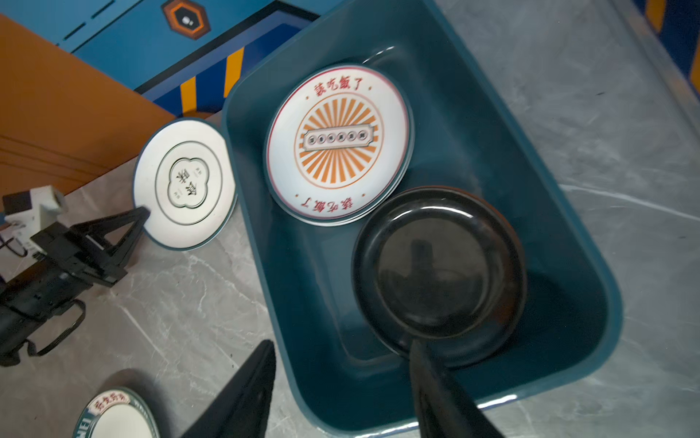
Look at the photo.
Checking: how far is the white sunburst plate at pixel <339, 148> from the black plate at pixel <438, 262>, in centimeters? Round it. Leave out the unit. Answer: 16
Measure the width of the white sunburst plate at pixel <339, 148> from the image. (in centimeters) Round it. Leave out the unit. Answer: 18
If you measured from the camera, would the black plate at pixel <438, 262> or the white sunburst plate at pixel <339, 148> be closer? Answer: black plate
